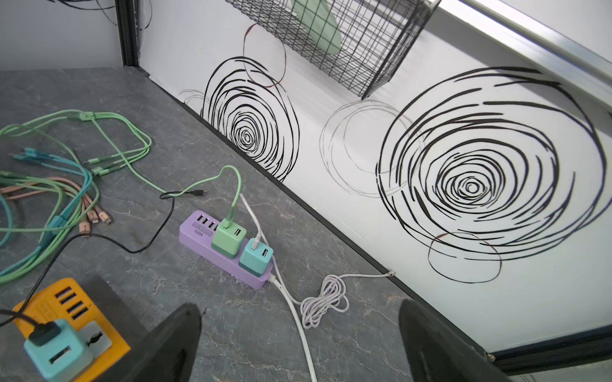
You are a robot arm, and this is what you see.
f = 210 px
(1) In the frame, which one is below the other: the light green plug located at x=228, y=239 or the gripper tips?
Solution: the gripper tips
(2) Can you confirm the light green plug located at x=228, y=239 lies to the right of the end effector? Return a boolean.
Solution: false
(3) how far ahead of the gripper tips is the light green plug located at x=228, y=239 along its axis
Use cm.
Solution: approx. 18.6 cm
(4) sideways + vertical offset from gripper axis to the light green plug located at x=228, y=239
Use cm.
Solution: left by 9.9 cm, down by 11.3 cm
